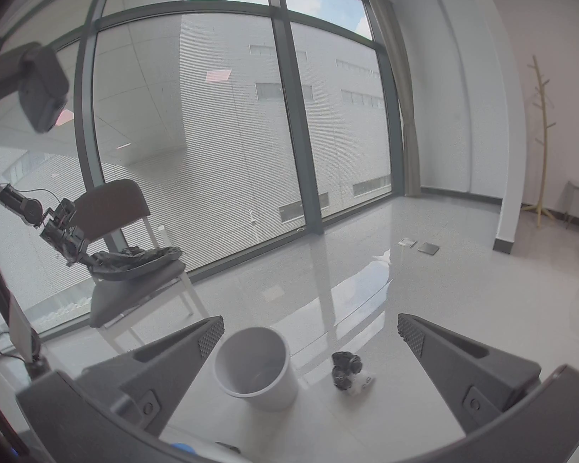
Q1. At what distance from the camera does the point at <205, 103> appear?
A1. Maybe 1.09m.

Q2. Check if the point at <379, 273> is closer to camera than the point at <468, 179>. Return a boolean.
A2. True

Q3. Quick one: depth of the point at <450, 104>?
A3. Approximately 1.40m.

Q4. What is the Euclidean distance between the point at <458, 160> and the point at <450, 104>?
A4. I get 0.70m.

Q5. Is the point at <220, 201> at less than 0.7m from the camera? Return a boolean.
A5. False

Q6. Where along the depth axis is the point at <383, 215>, counting from the camera?
A6. The camera is 1.74m from the point at <383, 215>.

Q7. Estimate, in the real 3D scene, the distance from the point at <383, 215> to the point at <220, 201>.
A7. It's about 1.54m.

